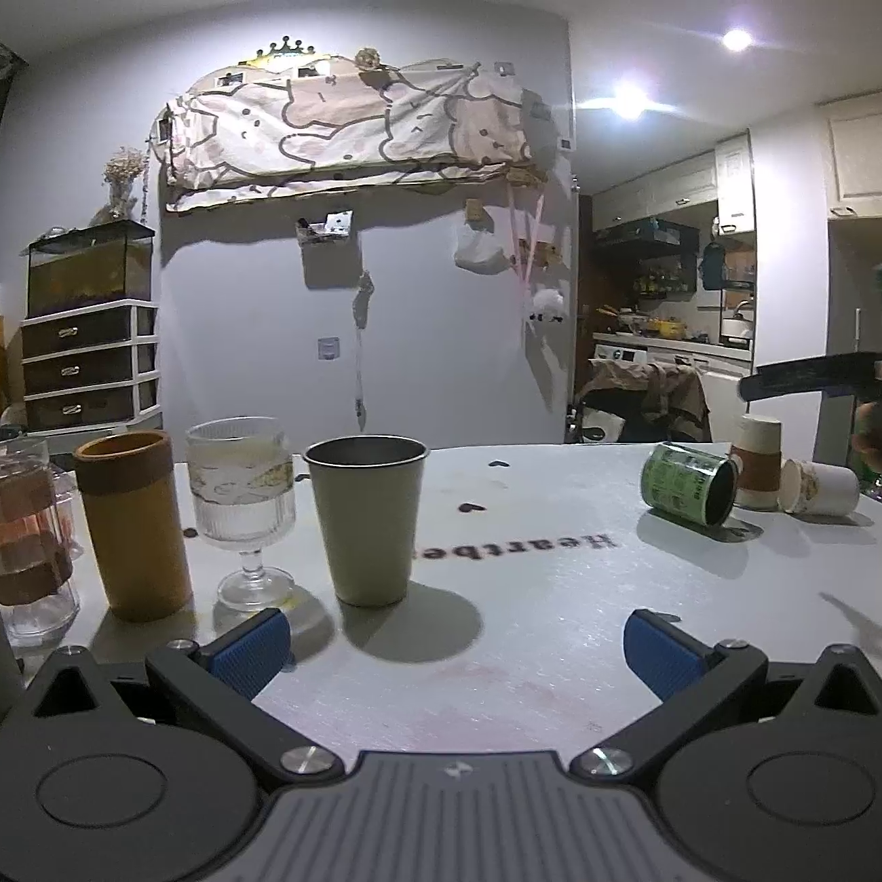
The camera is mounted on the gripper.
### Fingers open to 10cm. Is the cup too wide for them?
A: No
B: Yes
A

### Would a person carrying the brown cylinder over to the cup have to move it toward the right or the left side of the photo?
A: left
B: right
B

